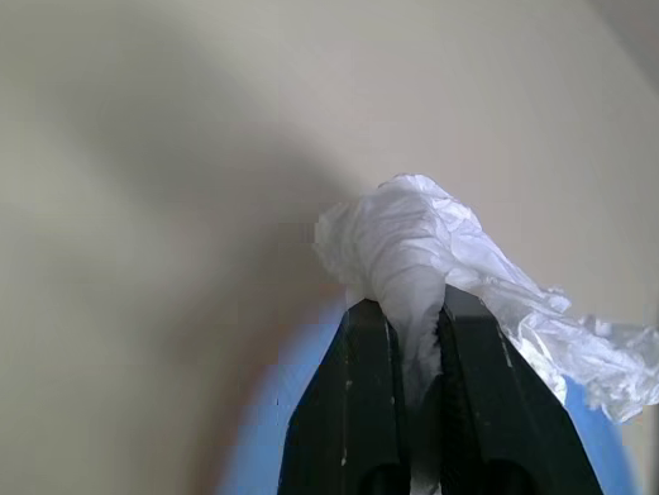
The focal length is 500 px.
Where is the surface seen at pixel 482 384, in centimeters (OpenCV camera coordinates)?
(2.0, 1.8, 6.4)

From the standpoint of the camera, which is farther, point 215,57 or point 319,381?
point 215,57

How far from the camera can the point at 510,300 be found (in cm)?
10.9

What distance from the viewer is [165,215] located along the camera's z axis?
0.183 m

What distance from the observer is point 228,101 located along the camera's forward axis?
0.693 ft

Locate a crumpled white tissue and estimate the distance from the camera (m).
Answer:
[426,247], 0.092 m

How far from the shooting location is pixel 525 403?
2.43 inches

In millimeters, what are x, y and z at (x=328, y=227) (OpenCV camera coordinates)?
(0, -5, 132)

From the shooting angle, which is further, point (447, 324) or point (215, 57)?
point (215, 57)

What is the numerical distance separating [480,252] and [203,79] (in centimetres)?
14.4

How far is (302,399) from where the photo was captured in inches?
2.58

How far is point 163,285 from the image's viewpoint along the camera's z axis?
173 millimetres

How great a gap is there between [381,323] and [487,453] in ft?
0.078

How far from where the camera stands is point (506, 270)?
0.124 meters

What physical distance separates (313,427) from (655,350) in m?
0.102

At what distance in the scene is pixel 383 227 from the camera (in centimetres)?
10.2

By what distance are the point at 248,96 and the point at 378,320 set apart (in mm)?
168

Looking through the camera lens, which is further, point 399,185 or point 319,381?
point 399,185
